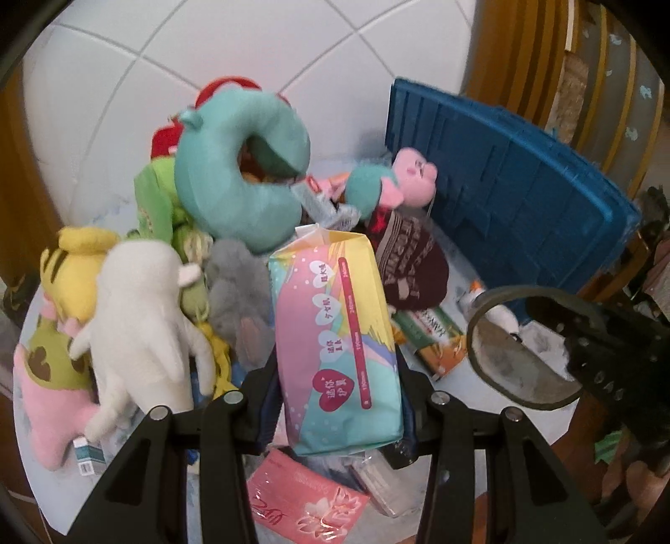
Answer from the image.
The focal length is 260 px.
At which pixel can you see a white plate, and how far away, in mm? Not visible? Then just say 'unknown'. unknown
Relative to the pastel packet at (335, 335), how far back does the point at (458, 302) sit (mm)? Leave out the unit. Not visible? Then just say 'unknown'. 322
